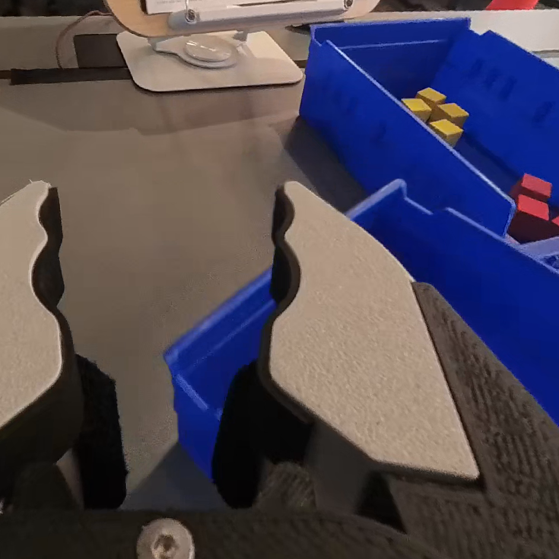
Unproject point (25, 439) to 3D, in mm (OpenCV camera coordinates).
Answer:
(-36, 22, 64)

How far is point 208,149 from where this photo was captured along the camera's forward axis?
0.484 meters

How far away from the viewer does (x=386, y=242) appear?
1.297 ft

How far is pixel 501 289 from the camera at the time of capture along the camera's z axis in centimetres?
35.8

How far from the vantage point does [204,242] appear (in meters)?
0.402

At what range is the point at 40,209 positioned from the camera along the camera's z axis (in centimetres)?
10.0

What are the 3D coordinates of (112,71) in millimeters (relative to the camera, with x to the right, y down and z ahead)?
(-209, -262, 539)

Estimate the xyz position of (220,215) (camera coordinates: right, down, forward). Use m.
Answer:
(-0.057, -0.060, 0.427)

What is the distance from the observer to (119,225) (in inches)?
15.29

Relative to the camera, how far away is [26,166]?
0.403m

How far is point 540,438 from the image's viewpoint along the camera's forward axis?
0.077 m

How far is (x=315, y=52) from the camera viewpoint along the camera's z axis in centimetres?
49.5
